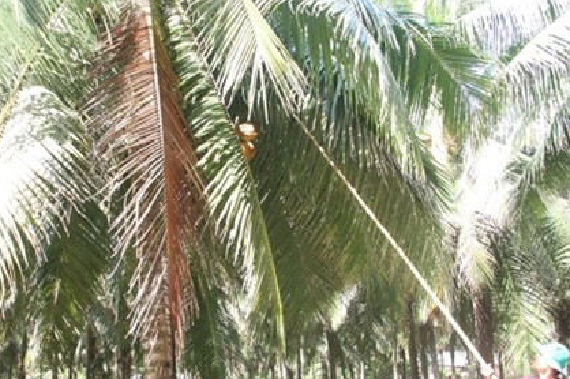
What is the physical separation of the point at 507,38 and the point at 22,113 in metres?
8.00

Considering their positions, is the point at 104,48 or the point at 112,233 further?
the point at 112,233

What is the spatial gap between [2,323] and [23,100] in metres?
5.10

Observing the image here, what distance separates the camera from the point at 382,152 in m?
6.87

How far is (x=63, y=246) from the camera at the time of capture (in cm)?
719

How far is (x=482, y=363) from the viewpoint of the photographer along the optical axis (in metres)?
4.75

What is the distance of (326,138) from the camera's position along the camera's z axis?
682 cm

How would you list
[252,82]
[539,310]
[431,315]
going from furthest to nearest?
[431,315], [539,310], [252,82]

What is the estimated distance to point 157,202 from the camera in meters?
5.43

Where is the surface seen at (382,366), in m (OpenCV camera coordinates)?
(5.45, 9.91, 40.87)

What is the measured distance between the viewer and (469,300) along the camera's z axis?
18.4 meters

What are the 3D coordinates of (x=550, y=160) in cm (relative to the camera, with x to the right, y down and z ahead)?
(405, -44, 1148)

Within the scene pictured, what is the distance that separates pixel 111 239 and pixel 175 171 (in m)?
2.35

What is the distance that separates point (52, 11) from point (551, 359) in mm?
4493

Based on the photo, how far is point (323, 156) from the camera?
678cm

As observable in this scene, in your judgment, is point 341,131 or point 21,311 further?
point 21,311

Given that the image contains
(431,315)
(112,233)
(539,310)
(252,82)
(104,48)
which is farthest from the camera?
(431,315)

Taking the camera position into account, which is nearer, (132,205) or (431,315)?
(132,205)

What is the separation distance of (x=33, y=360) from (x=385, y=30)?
8771 mm

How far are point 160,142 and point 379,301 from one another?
7.51m

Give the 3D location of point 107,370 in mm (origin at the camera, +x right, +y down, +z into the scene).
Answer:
(-10481, 10648, 41889)

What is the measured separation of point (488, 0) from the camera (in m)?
11.3

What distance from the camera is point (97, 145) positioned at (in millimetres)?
5632
